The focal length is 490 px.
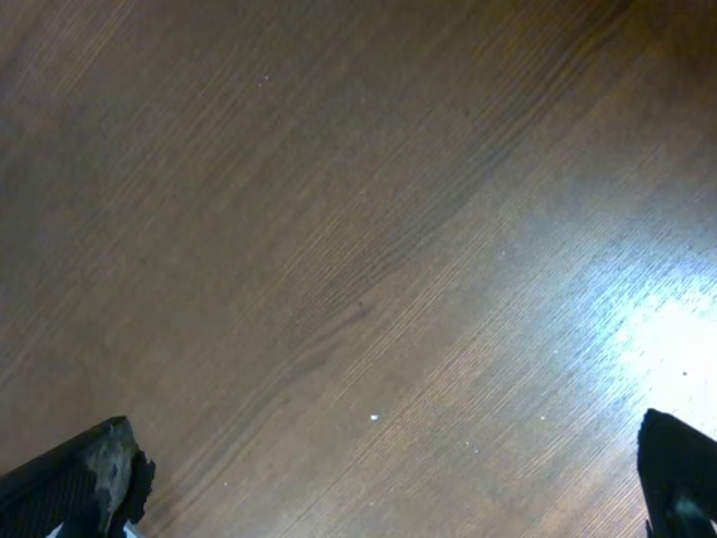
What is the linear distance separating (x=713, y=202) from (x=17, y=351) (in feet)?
1.79

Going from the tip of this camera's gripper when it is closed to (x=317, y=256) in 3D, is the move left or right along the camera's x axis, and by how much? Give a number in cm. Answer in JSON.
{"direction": "left", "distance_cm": 3.2}

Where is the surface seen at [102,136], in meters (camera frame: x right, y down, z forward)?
(-0.189, -0.098, 0.359)

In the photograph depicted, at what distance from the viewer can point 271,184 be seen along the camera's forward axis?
0.36m

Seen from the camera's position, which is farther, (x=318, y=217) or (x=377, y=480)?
(x=377, y=480)

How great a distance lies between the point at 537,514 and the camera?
1.270ft

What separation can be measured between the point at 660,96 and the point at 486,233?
16.2cm

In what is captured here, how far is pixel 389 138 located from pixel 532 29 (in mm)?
129

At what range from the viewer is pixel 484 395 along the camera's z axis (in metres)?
0.38

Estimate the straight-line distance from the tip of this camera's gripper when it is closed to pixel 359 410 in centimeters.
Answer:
29.5

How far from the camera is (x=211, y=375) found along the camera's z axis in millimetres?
378

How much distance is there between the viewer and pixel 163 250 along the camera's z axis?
0.37 m

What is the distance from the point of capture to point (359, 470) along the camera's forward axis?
385mm

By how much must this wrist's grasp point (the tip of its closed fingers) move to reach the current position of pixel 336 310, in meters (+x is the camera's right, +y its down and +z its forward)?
(-0.018, -0.003, 0.276)

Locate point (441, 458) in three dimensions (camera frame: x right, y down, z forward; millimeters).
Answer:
(66, 150, 383)

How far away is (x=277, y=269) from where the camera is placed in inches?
14.48

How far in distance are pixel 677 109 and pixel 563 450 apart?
0.27 m

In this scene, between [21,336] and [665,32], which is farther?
[21,336]

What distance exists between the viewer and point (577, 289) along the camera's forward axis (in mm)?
365

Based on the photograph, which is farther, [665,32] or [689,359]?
[689,359]

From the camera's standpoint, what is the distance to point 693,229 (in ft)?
1.18

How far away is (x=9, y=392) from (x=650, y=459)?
1.464ft

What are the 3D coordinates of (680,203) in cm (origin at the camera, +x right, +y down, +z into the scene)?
(24.3, -4.9, 35.7)

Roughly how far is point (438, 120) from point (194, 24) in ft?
0.62

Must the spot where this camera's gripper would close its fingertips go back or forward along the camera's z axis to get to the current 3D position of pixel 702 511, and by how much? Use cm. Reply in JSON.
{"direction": "back", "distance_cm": 2.3}
